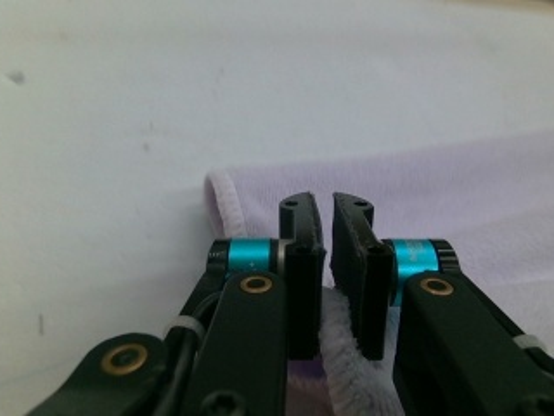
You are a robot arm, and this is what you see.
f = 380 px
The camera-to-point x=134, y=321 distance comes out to 0.108 m.
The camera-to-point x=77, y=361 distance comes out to 0.099 m.
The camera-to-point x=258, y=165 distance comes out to 0.153 m.
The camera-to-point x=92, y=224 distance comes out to 0.121 m.
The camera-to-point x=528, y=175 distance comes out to 0.210 m.
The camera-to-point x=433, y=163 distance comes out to 0.188 m.
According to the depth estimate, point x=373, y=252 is 0.081 m from the camera.
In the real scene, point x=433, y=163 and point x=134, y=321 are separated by 0.154 m, point to point.
